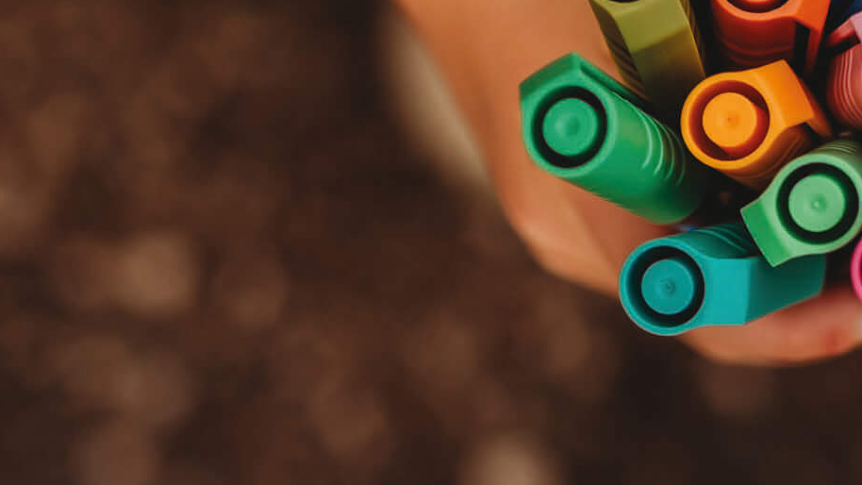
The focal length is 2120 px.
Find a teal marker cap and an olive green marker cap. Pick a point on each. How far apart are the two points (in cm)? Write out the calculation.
Teal marker cap: pixel (709, 280), depth ≈ 28.0 cm
Olive green marker cap: pixel (643, 12), depth ≈ 27.3 cm
Offset in the image plane ≈ 3.6 cm
Depth offset = 28.0 - 27.3 = 0.7 cm
Straight-line distance = √(offset in the image plane² + depth offset²) = √(3.6² + 0.7²) = 3.7 cm
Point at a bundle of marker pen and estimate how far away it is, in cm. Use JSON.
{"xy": [820, 33], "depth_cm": 28.8}
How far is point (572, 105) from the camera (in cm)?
27.1
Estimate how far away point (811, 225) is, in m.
0.275
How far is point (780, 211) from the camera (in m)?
0.275
